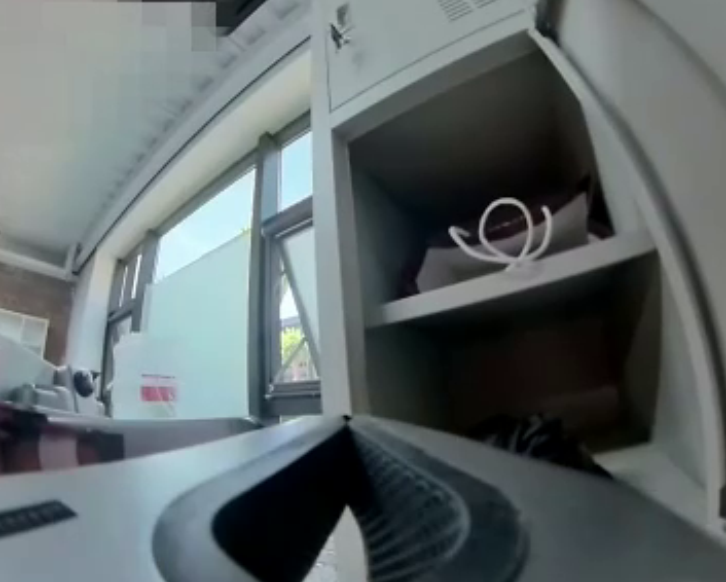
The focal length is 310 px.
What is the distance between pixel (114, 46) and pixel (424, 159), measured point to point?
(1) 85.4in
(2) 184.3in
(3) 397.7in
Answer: 1
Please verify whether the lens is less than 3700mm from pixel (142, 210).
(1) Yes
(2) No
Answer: 1
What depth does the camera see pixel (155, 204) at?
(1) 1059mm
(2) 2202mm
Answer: 2
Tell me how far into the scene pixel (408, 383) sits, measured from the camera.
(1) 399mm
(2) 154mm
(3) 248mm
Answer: 1
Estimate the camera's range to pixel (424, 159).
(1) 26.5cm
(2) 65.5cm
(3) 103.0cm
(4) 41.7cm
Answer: 4
